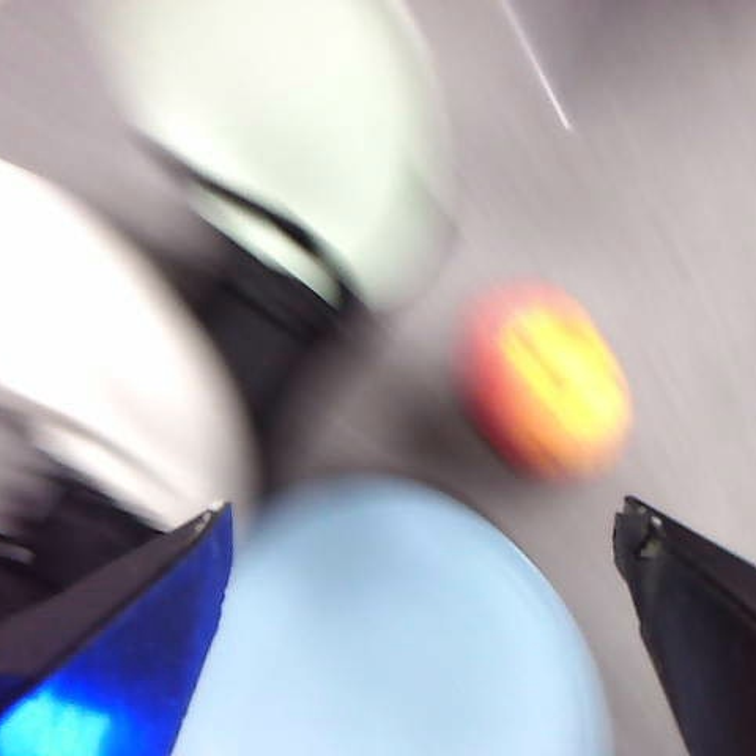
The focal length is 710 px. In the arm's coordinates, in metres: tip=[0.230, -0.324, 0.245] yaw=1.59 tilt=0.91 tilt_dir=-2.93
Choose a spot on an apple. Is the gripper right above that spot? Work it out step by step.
Apple: at (544, 380)
Spot straight below the gripper: (551, 686)
Offset right in the image ≈ 0.014 m
Offset up in the image ≈ 0.124 m
Image right, in the arm's axes = (cos(yaw), sin(yaw)) = (cos(1.59), sin(1.59)) = (-0.019, 1.000)
Image up, in the arm's axes = (-sin(yaw), cos(yaw)) = (-1.000, -0.019)
Move = offset right × image right + offset up × image up = 0.014 × (-0.019, 1.000) + 0.124 × (-1.000, -0.019) = (-0.124, 0.012) m
Target = tip + move = (0.230, -0.324) + (-0.124, 0.012) = (0.106, -0.312) m
Length of the move = √((-0.124)² + 0.012²) = 0.125 m
Lined up (within 0.02 m)? 0.125 ≥ 0.02, so no
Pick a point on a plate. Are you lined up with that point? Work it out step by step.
Plate: at (400, 632)
Spot straight below the gripper: (551, 686)
Offset right in the image ≈ -0.070 m
Offset up in the image ≈ 0.025 m
Image right, in the arm's axes = (cos(yaw), sin(yaw)) = (cos(1.59), sin(1.59)) = (-0.019, 1.000)
Image up, in the arm's axes = (-sin(yaw), cos(yaw)) = (-1.000, -0.019)
Move = offset right × image right + offset up × image up = -0.070 × (-0.019, 1.000) + 0.025 × (-1.000, -0.019) = (-0.024, -0.070) m
Target = tip + move = (0.230, -0.324) + (-0.024, -0.070) = (0.206, -0.394) m
Length of the move = √((-0.024)² + (-0.070)²) = 0.074 m
Lined up (within 0.02 m)? 0.074 ≥ 0.02, so no
